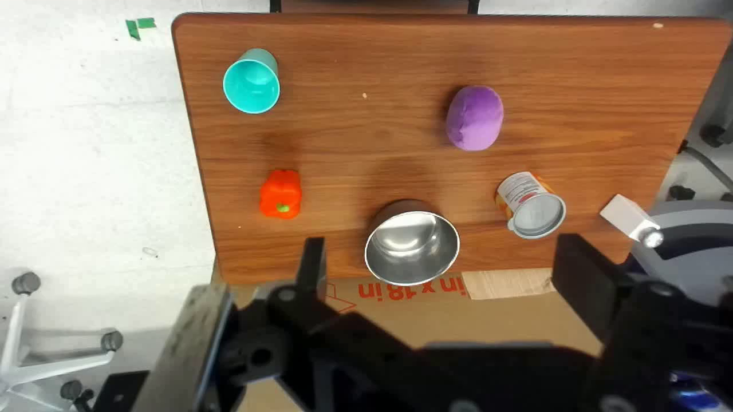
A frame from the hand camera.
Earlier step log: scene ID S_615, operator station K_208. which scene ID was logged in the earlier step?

The logged scene ID was S_615.

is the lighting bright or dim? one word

Bright

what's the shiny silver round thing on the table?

a metal bowl

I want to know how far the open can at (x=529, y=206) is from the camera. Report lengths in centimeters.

51.5

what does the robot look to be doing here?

It looks set up to pick up or move one of the items on the wooden table.

